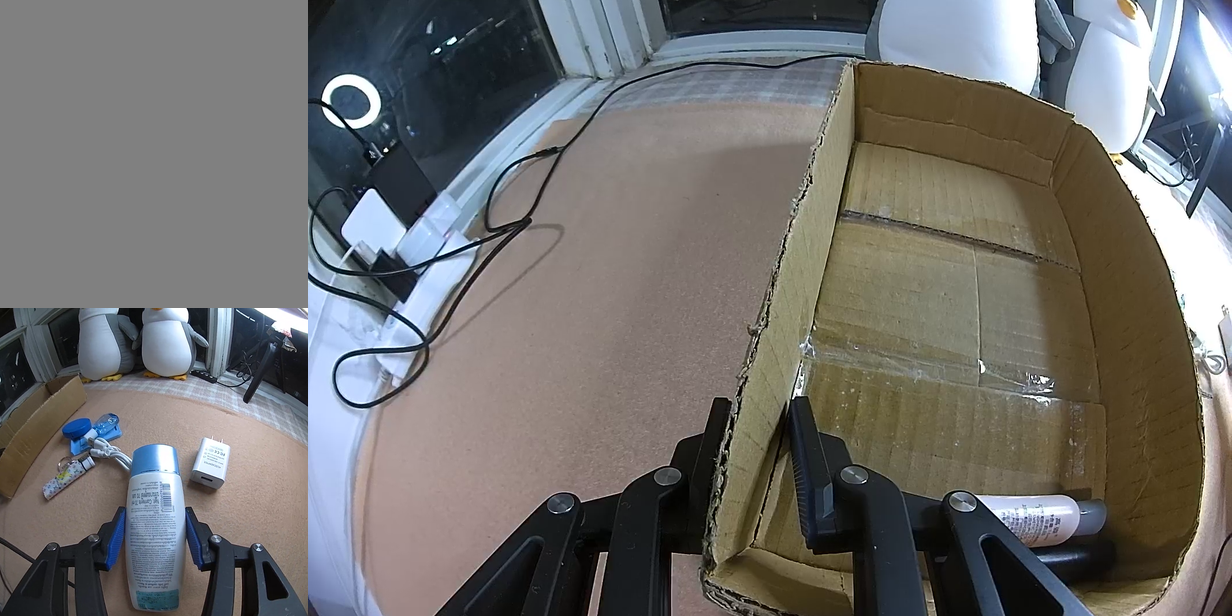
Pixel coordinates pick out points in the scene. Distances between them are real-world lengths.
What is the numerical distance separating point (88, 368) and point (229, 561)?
44.4 cm

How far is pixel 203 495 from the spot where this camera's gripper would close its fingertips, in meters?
0.053

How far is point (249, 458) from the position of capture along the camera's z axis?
6.43 inches

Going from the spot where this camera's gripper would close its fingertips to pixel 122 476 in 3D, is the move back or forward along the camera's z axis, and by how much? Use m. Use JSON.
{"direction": "forward", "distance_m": 0.035}

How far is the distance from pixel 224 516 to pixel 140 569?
0.313 feet

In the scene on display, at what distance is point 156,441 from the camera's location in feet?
0.616

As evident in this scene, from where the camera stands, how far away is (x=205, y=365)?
31.8 centimetres

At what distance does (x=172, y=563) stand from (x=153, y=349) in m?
0.352

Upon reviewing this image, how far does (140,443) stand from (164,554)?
13.9cm

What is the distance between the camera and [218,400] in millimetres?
240

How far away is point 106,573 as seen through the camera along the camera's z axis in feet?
0.336

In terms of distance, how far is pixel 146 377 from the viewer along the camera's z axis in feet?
1.039

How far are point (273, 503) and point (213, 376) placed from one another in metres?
0.307

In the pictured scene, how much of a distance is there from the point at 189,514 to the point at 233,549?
0.042m

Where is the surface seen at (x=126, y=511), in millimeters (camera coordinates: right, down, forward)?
(-21, 38, 106)

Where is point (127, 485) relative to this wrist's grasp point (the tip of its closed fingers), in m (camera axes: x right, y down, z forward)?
(-0.031, -0.021, 0.028)

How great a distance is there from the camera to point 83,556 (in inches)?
2.16

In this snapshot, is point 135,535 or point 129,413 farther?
point 129,413

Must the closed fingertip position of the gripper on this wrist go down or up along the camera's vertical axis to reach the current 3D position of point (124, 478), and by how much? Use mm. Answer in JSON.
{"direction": "up", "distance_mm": 27}

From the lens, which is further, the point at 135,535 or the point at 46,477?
the point at 46,477

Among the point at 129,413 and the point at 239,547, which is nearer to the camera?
the point at 239,547

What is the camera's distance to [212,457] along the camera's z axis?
0.140m

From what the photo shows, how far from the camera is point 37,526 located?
5.04 inches

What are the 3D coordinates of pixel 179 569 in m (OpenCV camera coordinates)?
(0.018, 0.073, 0.079)

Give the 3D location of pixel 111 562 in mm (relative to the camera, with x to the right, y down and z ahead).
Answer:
(-23, 52, 61)

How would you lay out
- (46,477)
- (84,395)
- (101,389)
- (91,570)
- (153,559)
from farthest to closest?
(101,389), (84,395), (46,477), (153,559), (91,570)

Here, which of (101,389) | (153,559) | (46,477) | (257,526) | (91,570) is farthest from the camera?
(101,389)
